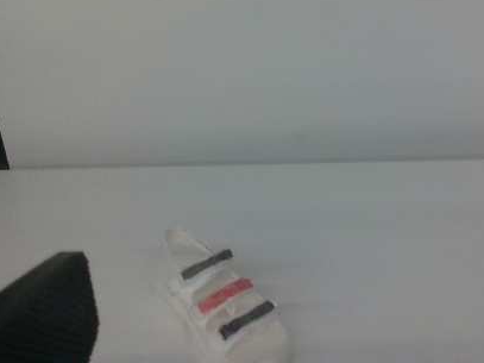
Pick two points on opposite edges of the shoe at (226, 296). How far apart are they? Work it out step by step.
True size ≈ 5.0 cm
Edges: (182, 323), (251, 281)
Size in pixels = √((251 - 182)² + (323 - 281)²) = 81 px
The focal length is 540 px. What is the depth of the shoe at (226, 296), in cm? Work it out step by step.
Depth = focal length · true size / size in pixels = 540 · 5.0 / 81 = 33.3 cm
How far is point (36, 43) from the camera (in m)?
0.591
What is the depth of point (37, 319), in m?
0.095
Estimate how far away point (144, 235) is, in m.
0.484
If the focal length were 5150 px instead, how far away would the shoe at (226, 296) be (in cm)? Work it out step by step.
Depth = focal length · true size / size in pixels = 5150 · 5.0 / 81 = 317.9 cm
